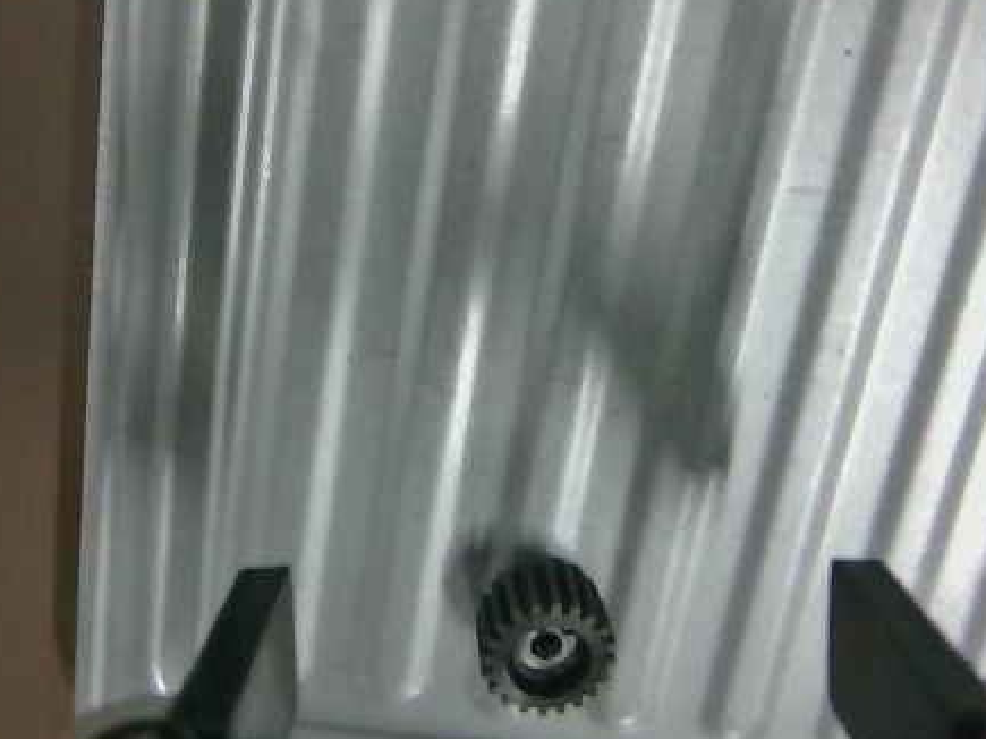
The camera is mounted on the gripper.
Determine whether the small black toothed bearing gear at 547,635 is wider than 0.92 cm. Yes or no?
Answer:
Yes
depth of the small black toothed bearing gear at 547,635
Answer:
17.2 cm.
